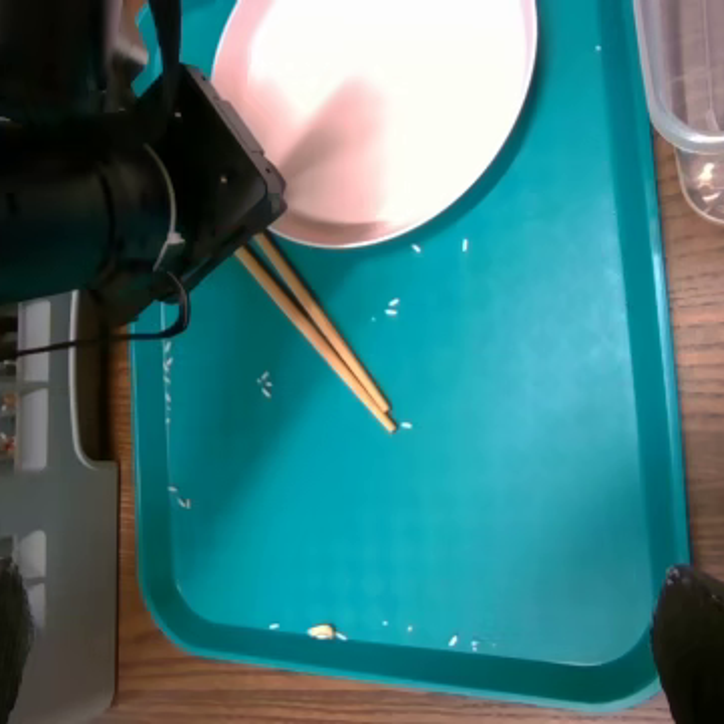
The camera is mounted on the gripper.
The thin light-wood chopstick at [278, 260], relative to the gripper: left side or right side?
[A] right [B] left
B
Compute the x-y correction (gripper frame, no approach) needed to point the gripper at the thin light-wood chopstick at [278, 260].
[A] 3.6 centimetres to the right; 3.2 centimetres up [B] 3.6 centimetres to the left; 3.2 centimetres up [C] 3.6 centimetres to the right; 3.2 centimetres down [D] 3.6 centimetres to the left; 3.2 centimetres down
D
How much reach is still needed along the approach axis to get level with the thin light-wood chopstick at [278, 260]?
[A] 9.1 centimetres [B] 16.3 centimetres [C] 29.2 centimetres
C
